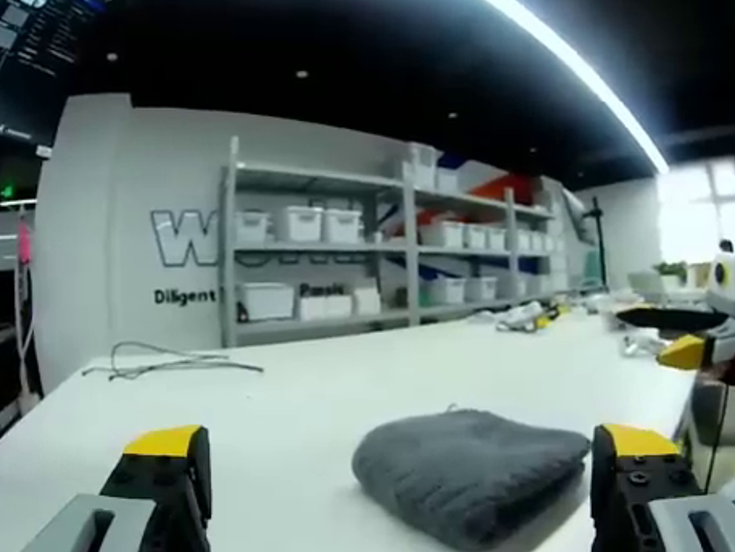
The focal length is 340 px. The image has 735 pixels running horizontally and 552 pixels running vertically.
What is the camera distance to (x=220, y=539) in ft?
0.695

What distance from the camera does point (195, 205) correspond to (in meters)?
2.578

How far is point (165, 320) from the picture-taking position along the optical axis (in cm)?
239.1

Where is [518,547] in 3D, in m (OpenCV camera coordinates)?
(0.112, 0.214, 0.188)

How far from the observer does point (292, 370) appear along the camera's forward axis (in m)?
0.833

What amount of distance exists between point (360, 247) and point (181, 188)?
5.219 ft

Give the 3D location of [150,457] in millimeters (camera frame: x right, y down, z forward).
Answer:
(-62, 49, 72)

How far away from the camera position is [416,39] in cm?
220.9

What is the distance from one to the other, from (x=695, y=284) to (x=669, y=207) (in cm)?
237.0

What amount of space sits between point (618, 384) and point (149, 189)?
3.051 meters

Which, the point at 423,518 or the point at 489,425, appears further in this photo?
the point at 489,425

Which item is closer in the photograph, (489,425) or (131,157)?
(489,425)

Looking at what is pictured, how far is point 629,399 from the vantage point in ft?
1.399

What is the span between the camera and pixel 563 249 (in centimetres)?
461.7

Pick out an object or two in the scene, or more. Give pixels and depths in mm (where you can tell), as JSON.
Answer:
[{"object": "grey folded towel", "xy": [471, 468], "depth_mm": 228}, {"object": "loose cable", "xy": [168, 363]}, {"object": "white table", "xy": [279, 396], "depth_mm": 636}]

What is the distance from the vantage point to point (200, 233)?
260.0 cm

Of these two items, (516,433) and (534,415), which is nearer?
(516,433)

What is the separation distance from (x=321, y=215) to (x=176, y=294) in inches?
52.46
